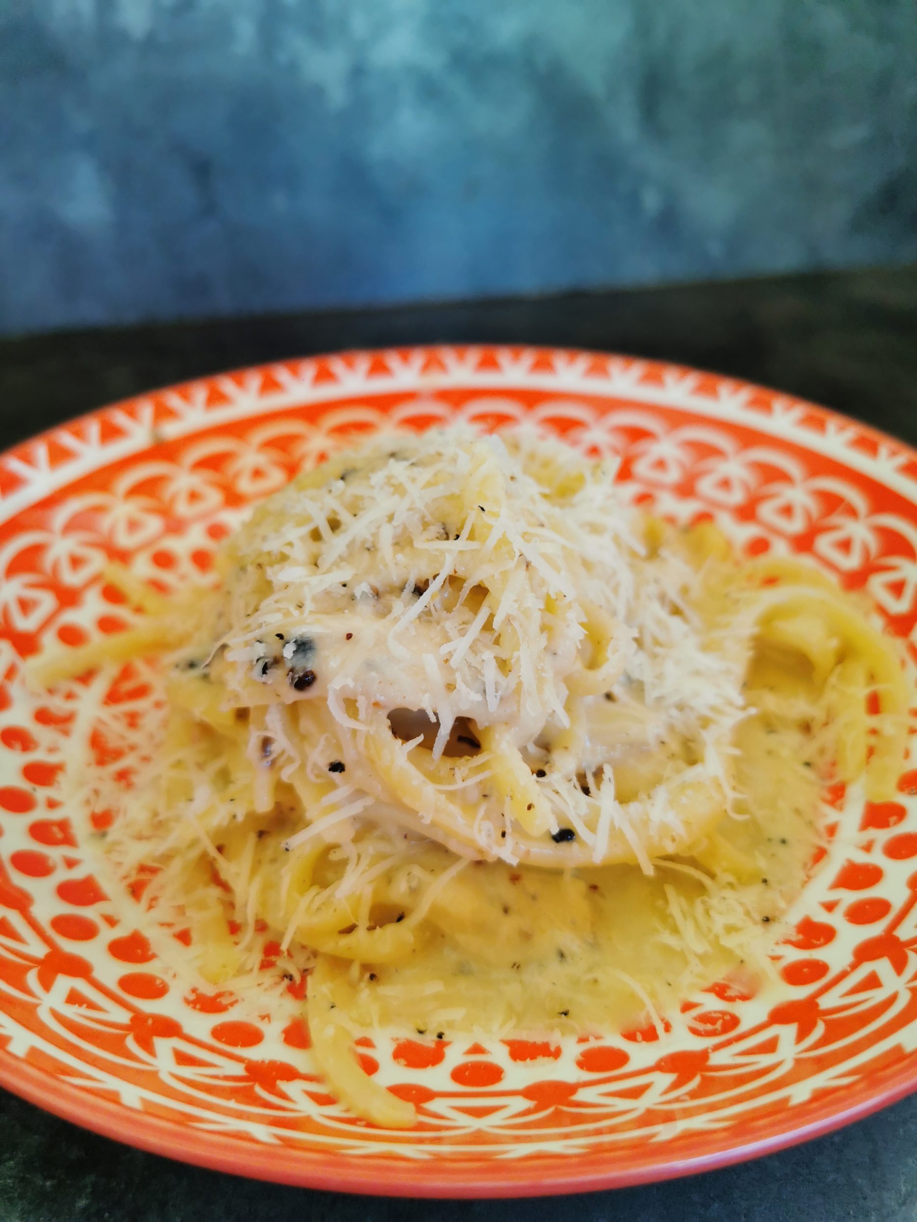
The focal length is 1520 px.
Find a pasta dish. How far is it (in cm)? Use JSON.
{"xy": [486, 745], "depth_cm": 28.5}
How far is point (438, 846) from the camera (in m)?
0.29
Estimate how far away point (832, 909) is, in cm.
28.5
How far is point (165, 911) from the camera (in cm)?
29.1
